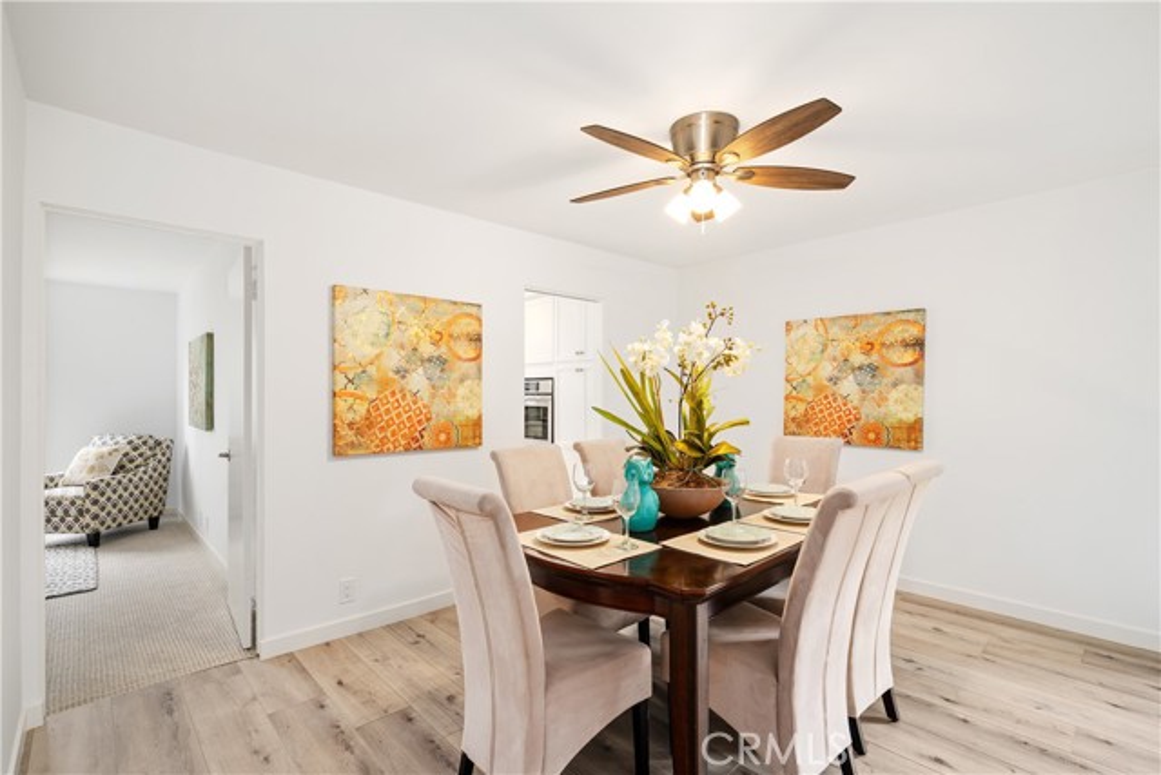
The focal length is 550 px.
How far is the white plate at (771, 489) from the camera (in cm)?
267.4
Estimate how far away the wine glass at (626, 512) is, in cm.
184.2
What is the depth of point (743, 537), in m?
1.829
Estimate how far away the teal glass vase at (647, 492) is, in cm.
204.1
